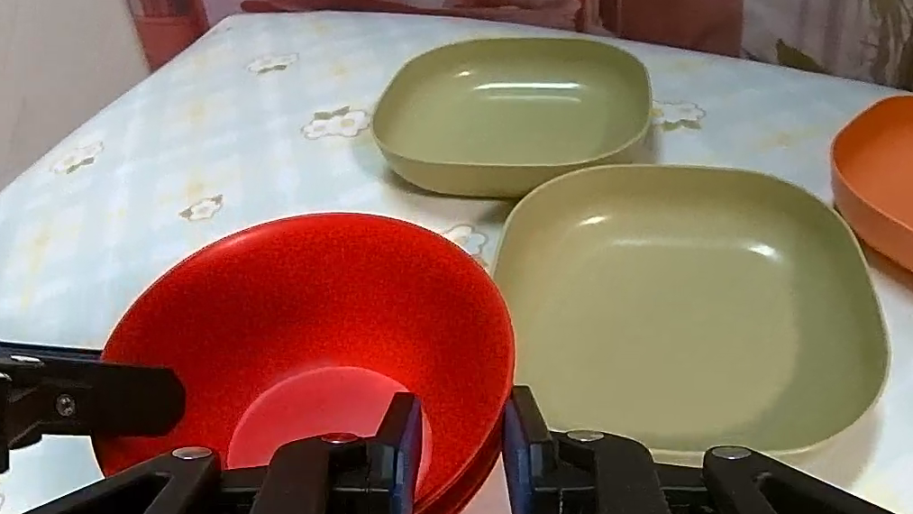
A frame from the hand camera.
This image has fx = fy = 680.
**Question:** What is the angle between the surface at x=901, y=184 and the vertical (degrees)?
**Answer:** 83 deg.

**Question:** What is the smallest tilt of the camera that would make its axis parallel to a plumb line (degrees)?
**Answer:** 49 deg.

